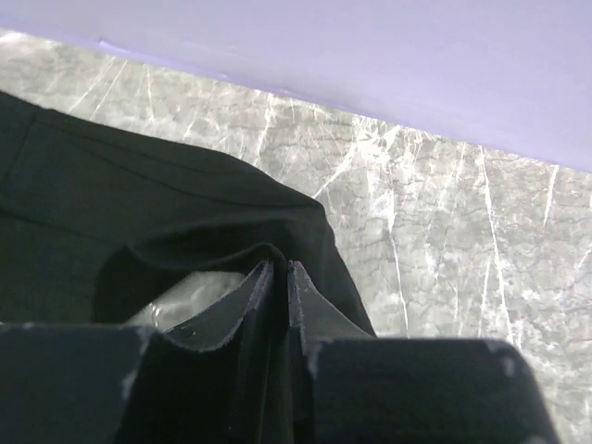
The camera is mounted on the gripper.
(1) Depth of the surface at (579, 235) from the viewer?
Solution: ~0.343 m
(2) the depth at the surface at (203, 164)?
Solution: ~0.238 m
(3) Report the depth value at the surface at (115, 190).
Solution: ~0.217 m
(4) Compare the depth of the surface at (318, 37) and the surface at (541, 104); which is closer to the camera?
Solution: the surface at (318, 37)
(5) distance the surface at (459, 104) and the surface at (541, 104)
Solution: ~0.061 m
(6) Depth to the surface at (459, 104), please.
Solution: ~0.272 m
